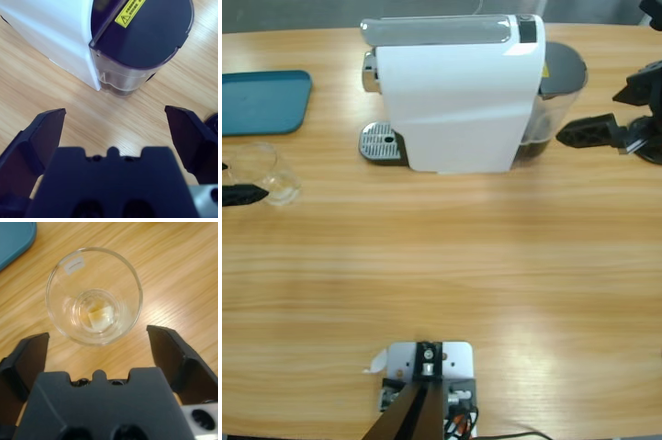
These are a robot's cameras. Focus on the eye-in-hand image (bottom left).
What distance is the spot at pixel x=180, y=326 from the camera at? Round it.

19 centimetres

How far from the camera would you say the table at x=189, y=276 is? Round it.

19 centimetres

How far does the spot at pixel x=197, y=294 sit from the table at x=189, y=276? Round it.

3 centimetres

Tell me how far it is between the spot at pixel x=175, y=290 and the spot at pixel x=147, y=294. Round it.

4 centimetres

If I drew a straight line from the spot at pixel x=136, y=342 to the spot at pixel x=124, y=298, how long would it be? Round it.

6 centimetres

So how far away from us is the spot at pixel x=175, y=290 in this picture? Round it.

19 centimetres

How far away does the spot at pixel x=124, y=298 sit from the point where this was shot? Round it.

18 centimetres

